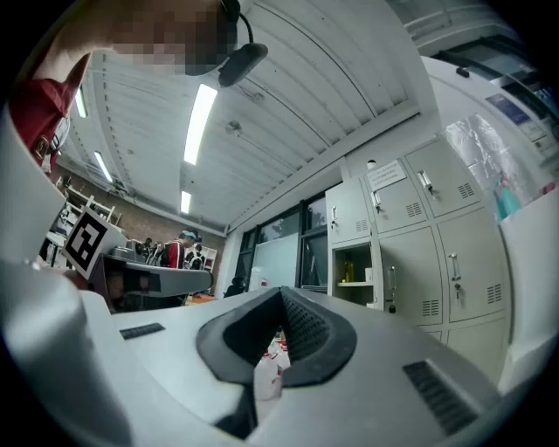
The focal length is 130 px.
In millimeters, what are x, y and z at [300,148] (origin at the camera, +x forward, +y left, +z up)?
(1814, -318, 1118)

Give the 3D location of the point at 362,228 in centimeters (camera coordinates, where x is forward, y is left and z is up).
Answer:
(69.3, -48.2, -2.8)

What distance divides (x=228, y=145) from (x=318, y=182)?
5.047 feet

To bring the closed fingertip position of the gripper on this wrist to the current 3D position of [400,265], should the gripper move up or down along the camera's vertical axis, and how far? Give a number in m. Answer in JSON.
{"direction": "down", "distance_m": 0.145}

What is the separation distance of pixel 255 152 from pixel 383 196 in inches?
74.64

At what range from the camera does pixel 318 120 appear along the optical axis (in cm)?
138.8

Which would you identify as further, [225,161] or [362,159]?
[225,161]

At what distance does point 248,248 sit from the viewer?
3.749 m

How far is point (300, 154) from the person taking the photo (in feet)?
6.217

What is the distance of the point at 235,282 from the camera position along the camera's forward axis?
2323 millimetres

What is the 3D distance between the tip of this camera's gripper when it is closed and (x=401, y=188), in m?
0.848

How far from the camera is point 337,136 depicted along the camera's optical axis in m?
1.537

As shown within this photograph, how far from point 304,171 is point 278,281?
1.966 metres

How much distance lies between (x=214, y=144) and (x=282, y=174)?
4.143 feet

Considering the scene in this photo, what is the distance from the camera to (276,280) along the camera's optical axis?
7.642 feet

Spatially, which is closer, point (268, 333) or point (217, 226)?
point (268, 333)

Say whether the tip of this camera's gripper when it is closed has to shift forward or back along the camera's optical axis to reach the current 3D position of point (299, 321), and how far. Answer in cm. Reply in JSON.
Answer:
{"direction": "back", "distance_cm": 2.7}

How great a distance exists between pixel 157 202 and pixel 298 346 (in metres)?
5.341

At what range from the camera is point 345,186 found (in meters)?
0.892

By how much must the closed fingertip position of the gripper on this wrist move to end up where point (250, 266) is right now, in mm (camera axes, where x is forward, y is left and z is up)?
(3148, 746, -1057)

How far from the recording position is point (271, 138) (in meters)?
1.699

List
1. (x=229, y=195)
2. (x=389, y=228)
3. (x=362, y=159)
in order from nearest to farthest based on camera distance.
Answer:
1. (x=389, y=228)
2. (x=362, y=159)
3. (x=229, y=195)

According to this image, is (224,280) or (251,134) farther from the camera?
(224,280)

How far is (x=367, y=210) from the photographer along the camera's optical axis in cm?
70.2

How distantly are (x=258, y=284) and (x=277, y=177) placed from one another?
185.6 centimetres

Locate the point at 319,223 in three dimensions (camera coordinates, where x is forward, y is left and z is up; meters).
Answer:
(2.069, -0.634, -0.008)

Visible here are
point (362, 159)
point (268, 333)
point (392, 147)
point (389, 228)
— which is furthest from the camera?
point (362, 159)
